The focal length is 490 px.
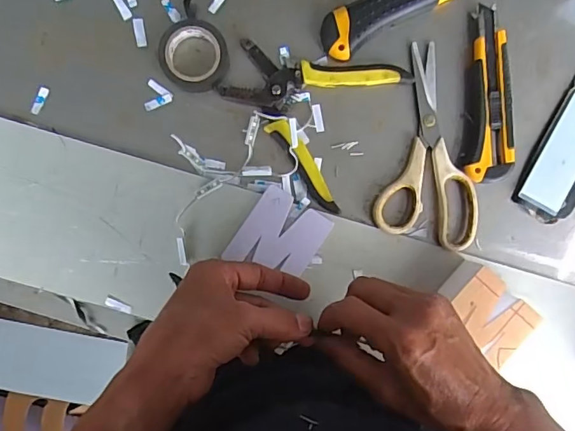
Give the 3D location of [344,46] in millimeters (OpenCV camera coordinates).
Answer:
(51, -151, 438)

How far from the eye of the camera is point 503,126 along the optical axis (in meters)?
0.45

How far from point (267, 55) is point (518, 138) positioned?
247 mm

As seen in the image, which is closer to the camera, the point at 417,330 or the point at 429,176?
the point at 417,330

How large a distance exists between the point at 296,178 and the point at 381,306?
163 mm

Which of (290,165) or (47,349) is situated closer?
(290,165)

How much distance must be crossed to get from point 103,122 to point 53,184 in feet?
0.23

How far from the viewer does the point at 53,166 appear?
0.44 m

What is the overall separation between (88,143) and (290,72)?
0.634 ft

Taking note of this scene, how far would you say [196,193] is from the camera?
44.2cm

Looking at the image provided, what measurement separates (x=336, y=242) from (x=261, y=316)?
0.14m

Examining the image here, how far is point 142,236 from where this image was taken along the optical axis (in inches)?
17.60

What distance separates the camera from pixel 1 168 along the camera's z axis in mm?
438

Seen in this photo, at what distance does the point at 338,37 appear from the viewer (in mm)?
438

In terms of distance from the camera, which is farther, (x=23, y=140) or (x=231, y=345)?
(x=23, y=140)

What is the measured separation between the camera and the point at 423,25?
0.45 metres

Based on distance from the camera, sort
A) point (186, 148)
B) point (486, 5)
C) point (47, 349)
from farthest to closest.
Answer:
1. point (47, 349)
2. point (486, 5)
3. point (186, 148)

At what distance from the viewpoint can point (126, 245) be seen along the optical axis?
1.469ft

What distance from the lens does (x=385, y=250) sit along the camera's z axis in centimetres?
45.9

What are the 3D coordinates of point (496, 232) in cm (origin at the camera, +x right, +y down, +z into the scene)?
(20.0, 1.7, 47.1)

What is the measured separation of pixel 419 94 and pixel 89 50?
304 millimetres

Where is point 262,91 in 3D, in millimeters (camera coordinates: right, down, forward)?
(-23, -112, 446)

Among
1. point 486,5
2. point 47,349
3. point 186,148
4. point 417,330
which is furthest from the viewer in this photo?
point 47,349
